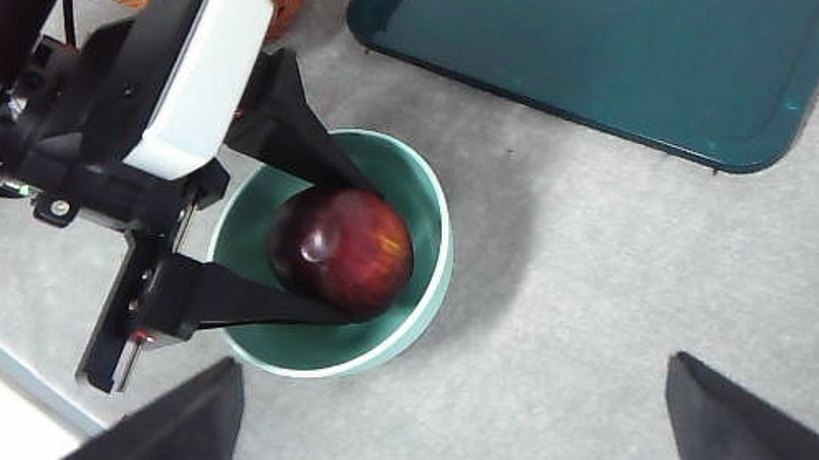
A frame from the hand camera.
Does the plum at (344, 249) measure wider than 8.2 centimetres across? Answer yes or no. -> no
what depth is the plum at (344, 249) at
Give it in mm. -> ~317 millimetres
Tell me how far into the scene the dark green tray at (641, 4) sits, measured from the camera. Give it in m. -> ~0.407 metres
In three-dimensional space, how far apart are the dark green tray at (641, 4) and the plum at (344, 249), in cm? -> ~21.5 centimetres
